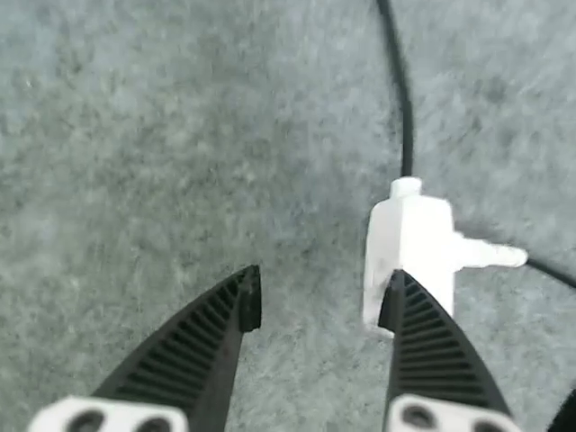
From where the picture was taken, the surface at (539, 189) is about 7.2 inches away.
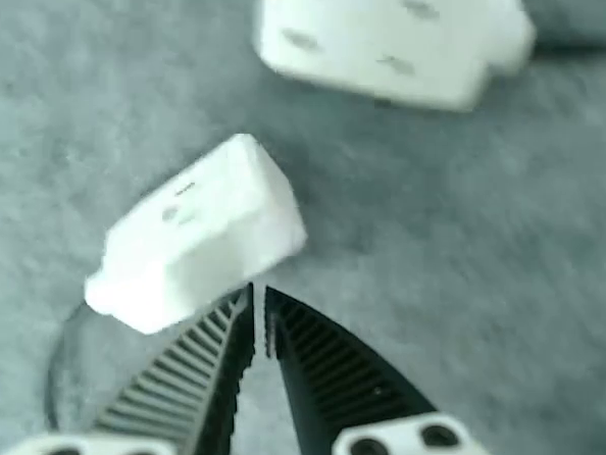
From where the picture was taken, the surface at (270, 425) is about 5.9 inches away.
